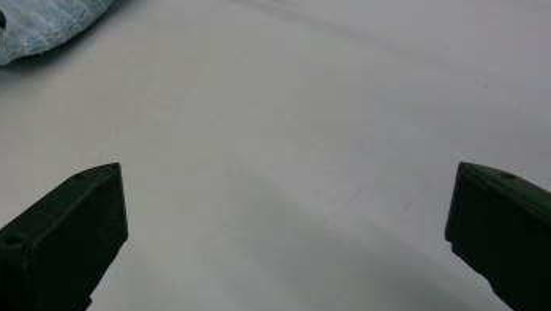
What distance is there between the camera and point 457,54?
18.1cm

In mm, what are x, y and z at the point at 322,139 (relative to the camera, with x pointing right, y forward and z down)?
(22, 163, -7)

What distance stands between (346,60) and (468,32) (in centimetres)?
6.5

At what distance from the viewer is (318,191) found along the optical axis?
0.15 metres

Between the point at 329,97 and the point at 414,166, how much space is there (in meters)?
0.06

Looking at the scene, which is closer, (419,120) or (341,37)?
(419,120)

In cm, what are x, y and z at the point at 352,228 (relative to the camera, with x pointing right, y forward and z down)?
(3.0, 13.5, 2.8)

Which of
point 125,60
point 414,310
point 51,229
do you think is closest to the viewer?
point 51,229

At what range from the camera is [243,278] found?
130 millimetres

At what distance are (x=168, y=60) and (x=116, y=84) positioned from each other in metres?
0.04

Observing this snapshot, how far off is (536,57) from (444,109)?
2.14 inches

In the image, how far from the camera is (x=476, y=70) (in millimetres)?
172

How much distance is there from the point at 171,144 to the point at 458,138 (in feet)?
0.44

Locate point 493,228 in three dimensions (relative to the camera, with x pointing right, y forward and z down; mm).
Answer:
(48, 79, 16)

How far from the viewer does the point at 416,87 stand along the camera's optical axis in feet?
0.56

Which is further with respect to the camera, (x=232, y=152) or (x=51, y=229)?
(x=232, y=152)

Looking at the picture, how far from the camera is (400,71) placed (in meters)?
0.18

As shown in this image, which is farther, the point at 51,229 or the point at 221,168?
the point at 221,168

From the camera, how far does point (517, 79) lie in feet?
0.54

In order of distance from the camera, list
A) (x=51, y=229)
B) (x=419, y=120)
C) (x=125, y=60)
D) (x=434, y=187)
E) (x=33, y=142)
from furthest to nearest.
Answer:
(x=125, y=60)
(x=33, y=142)
(x=419, y=120)
(x=434, y=187)
(x=51, y=229)

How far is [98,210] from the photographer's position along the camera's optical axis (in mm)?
73

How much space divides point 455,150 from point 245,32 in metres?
0.14

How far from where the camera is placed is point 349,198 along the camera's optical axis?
0.14m
